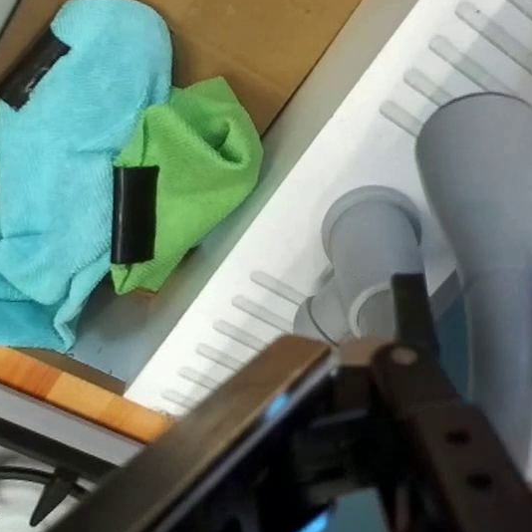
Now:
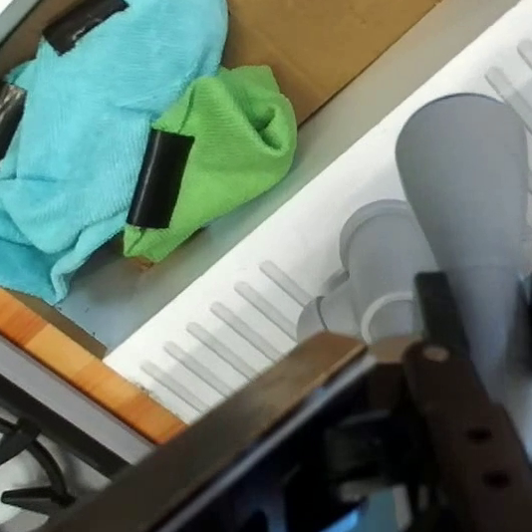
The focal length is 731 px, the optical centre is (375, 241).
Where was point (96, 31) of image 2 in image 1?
[45, 79]
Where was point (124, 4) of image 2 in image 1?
[65, 47]
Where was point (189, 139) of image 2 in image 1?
[154, 169]
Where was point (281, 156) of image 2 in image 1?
[244, 168]
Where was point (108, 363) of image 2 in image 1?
[128, 397]
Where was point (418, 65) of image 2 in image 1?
[364, 47]
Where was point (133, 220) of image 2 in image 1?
[117, 259]
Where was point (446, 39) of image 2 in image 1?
[386, 14]
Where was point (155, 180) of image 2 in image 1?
[129, 217]
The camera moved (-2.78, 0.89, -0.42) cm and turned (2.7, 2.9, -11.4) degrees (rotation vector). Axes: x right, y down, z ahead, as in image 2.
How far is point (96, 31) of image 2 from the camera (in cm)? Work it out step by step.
Match in image 1: (45, 79)
Lens distortion: small
With the camera's turn undone = (45, 79) rotated by (-2.7, -2.9, 11.4) degrees = (40, 45)
Parallax in x = 40 - 96 = -56 px
Pixels from centre = 40 - 375 = -335 px
Depth = (focal length · move right - pixels from centre · move ahead) / parallax = (731 · (-2.78) - (-335) · (-0.42)) / (-56) = (-2032.18 - 140.7) / (-56) = -2172.88 / (-56) = 38.8 cm
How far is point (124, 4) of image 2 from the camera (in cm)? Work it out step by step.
Match in image 1: (65, 47)
Lens distortion: small
With the camera's turn undone = (65, 47) rotated by (-2.7, -2.9, 11.4) degrees = (67, 18)
Parallax in x = 67 - 124 = -57 px
Pixels from centre = 67 - 375 = -308 px
Depth = (focal length · move right - pixels from centre · move ahead) / parallax = (731 · (-2.78) - (-308) · (-0.42)) / (-57) = (-2032.18 - 129.36) / (-57) = -2161.54 / (-57) = 37.9 cm
